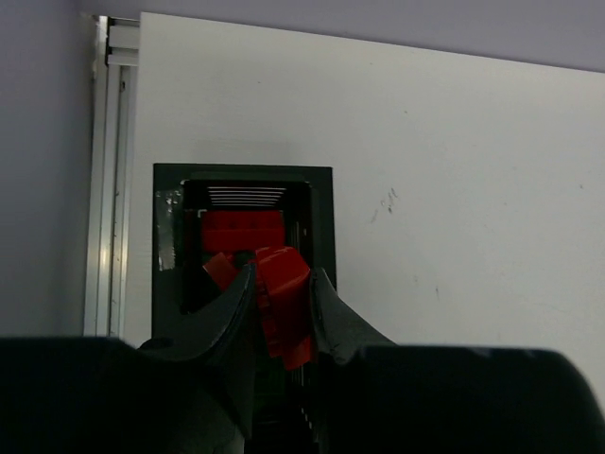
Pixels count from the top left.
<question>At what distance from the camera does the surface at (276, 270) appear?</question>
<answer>13.3cm</answer>
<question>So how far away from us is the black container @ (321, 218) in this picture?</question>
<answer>22.7cm</answer>
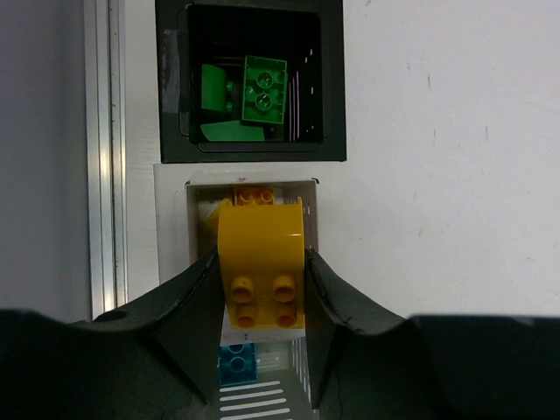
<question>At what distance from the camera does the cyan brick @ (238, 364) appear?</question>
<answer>29.2cm</answer>
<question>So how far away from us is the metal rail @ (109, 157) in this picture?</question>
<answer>31.9cm</answer>
